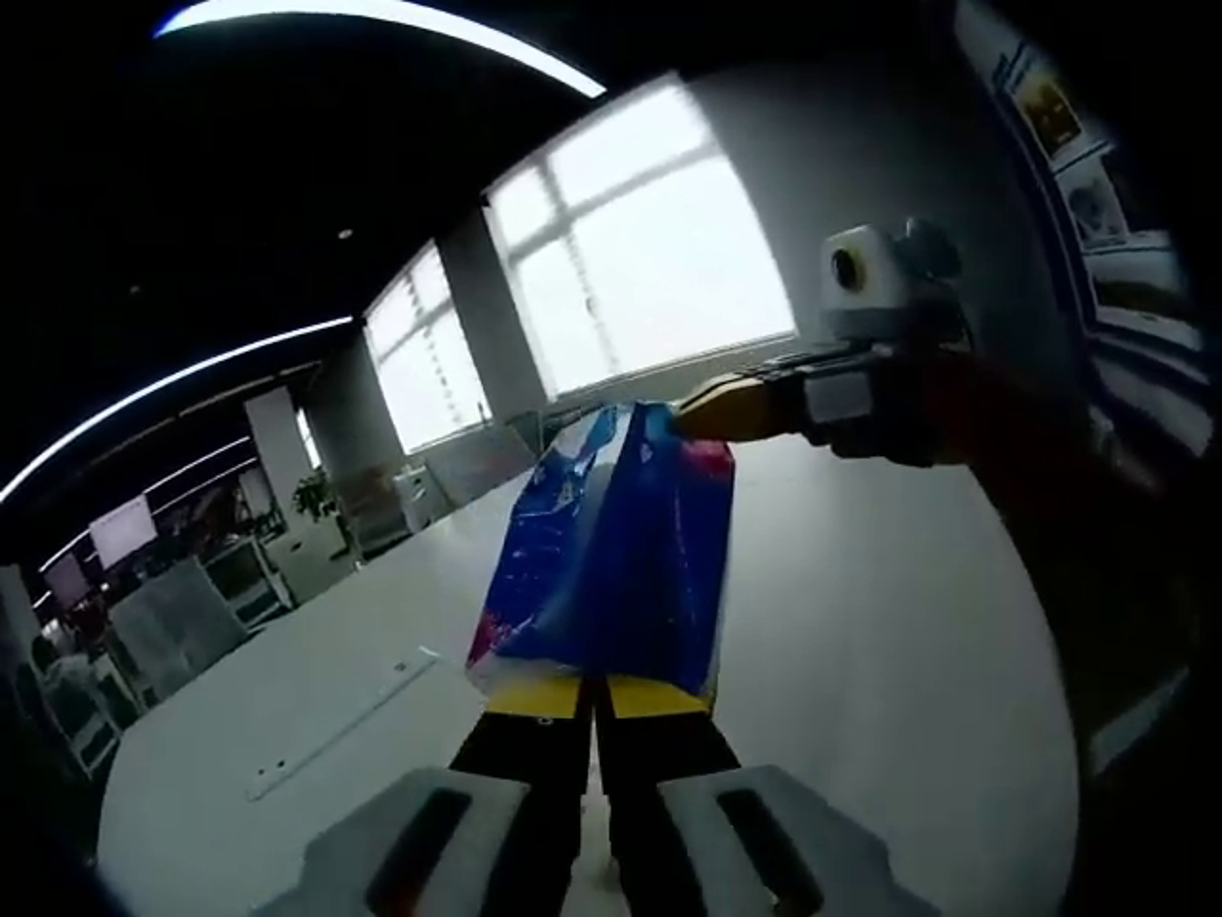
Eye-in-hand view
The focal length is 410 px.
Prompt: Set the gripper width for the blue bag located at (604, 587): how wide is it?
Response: 8.0 cm

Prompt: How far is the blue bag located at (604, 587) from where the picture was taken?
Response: 12.0 cm

